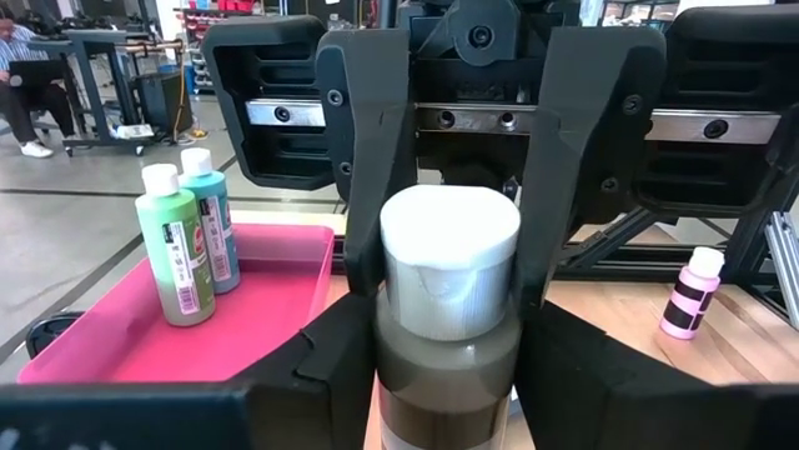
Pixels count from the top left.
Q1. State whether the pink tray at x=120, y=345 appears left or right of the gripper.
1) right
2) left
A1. 2

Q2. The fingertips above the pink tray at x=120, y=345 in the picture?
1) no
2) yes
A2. 2

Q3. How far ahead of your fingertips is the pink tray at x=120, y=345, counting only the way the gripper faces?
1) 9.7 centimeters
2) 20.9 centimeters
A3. 2

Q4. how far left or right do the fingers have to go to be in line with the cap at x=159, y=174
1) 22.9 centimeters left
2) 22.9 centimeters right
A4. 1

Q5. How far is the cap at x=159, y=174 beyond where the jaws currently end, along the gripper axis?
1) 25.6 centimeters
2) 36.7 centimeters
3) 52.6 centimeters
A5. 1

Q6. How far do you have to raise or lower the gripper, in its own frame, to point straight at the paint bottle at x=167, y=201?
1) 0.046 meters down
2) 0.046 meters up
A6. 1

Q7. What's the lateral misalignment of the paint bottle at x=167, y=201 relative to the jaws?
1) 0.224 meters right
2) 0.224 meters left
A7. 2

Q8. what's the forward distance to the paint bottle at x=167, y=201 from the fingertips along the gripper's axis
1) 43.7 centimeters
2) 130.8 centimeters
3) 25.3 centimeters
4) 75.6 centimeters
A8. 3

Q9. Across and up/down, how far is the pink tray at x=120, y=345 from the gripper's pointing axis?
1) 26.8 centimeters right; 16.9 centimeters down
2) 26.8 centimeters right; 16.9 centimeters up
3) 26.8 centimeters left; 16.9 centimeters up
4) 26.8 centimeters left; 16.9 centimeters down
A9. 4

